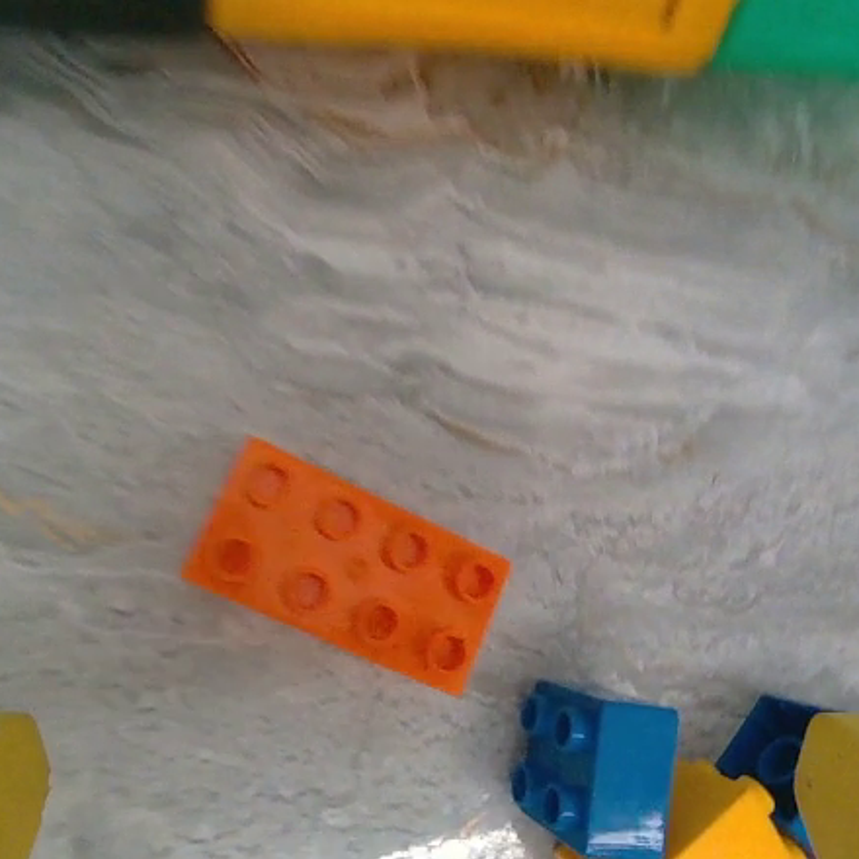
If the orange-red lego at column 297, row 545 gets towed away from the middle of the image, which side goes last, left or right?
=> Right.
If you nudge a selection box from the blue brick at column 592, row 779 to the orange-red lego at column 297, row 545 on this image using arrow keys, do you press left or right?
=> Left.
